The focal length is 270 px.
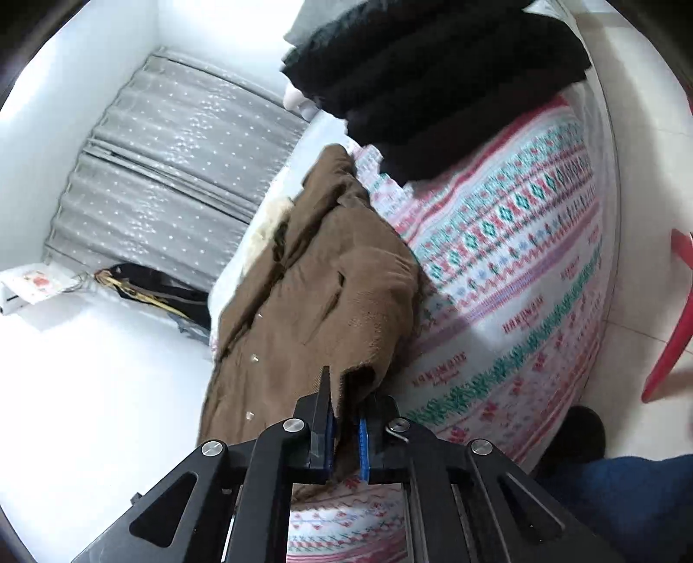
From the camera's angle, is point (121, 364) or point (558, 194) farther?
point (121, 364)

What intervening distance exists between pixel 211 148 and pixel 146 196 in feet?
2.54

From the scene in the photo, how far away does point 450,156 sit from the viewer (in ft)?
0.71

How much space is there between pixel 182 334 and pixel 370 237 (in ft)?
8.46

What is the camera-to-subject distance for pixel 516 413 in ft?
0.53

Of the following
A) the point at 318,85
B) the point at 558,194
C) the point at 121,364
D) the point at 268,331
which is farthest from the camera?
the point at 121,364

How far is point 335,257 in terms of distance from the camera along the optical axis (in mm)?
319

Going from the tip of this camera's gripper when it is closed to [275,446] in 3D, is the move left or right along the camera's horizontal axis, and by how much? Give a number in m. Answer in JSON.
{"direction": "left", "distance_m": 0.022}

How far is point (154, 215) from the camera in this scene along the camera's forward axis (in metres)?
1.91

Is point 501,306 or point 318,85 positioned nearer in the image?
point 501,306

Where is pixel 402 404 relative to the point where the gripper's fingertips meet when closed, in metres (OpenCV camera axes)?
(0.036, 0.032, 0.044)

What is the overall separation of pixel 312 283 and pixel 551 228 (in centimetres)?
27.9

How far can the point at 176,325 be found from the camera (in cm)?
225.8

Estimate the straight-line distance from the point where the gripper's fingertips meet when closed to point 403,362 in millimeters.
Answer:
66

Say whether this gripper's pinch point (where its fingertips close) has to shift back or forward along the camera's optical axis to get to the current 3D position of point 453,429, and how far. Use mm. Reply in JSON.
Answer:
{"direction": "forward", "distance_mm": 24}

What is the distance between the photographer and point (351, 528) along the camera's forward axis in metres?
0.15

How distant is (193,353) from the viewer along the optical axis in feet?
7.04

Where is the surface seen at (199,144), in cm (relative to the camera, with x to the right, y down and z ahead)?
(-142.6, -153.7, 193.4)

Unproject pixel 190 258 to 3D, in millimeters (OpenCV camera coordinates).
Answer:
(-1470, -433, 2168)

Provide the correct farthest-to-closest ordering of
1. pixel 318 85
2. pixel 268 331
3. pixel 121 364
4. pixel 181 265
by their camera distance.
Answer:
pixel 181 265, pixel 121 364, pixel 268 331, pixel 318 85

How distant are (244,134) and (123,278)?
1810 millimetres

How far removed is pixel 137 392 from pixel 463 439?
230.9cm

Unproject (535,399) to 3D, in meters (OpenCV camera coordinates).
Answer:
(0.152, 0.077, 0.169)

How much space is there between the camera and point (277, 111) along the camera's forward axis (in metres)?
2.16

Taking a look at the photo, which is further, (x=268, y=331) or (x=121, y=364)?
(x=121, y=364)

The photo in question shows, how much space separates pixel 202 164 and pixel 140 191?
2.182 ft

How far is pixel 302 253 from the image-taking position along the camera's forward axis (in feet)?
1.43
